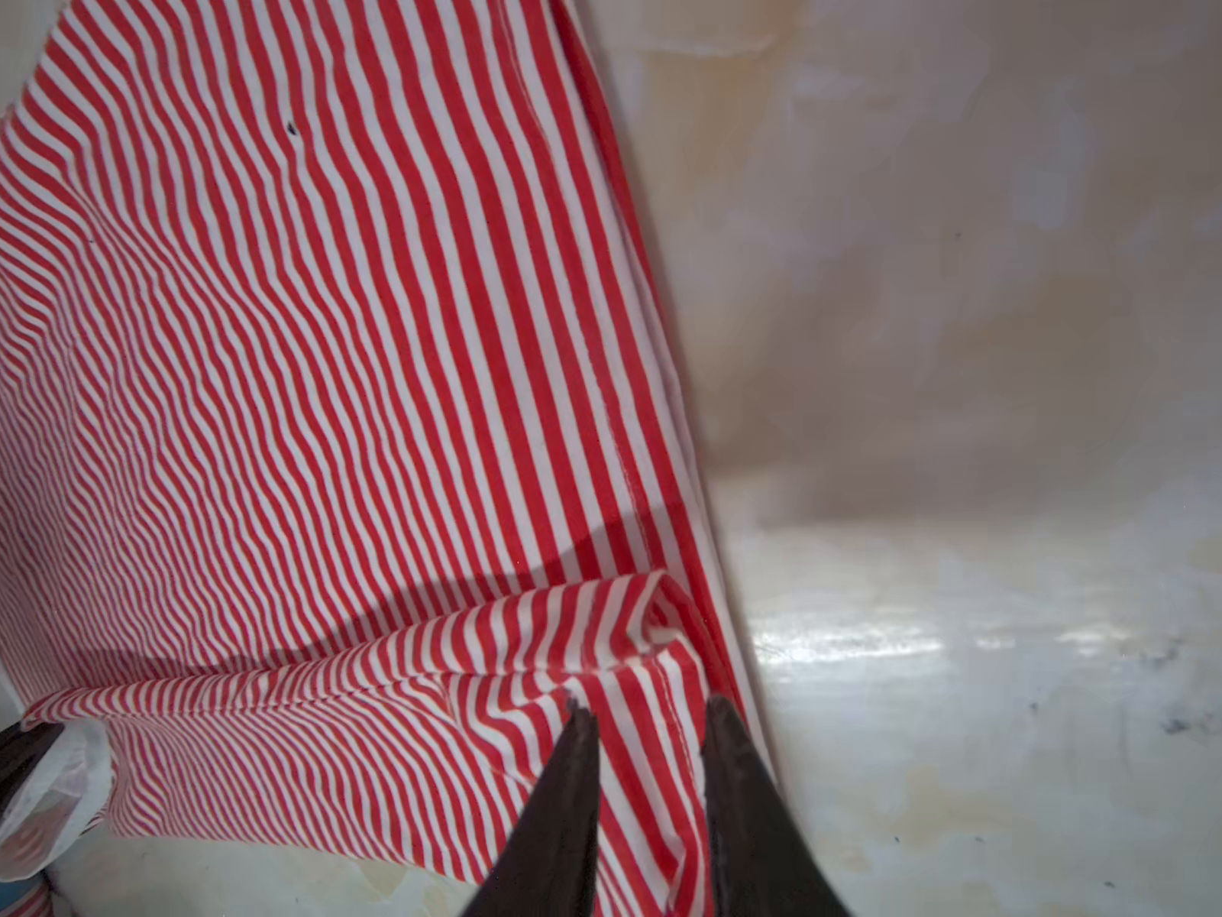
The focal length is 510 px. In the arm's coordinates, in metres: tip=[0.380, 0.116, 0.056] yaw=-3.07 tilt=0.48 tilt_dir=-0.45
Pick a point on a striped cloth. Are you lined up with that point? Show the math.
Striped cloth: pixel (321, 510)
Going straight down, the gripper lands at: (707, 620)
Gap right in the picture ≈ -0.140 m
Gap up in the picture ≈ 0.005 m
Picture right, in the arm's axes = (cos(yaw), sin(yaw)) = (cos(-3.07), sin(-3.07)) = (-0.997, -0.072)
Picture up, in the arm's axes = (-sin(yaw), cos(yaw)) = (0.072, -0.997)
Move = gap right × picture right + gap up × picture up = -0.140 × (-0.997, -0.072) + 0.005 × (0.072, -0.997) = (0.140, 0.005) m
Goal = tip + move = (0.380, 0.116) + (0.140, 0.005) = (0.520, 0.121) m
Length of the move = √(0.140² + 0.005²) = 0.140 m
Lined up (within 0.02 m)? 0.140 ≥ 0.02, so no
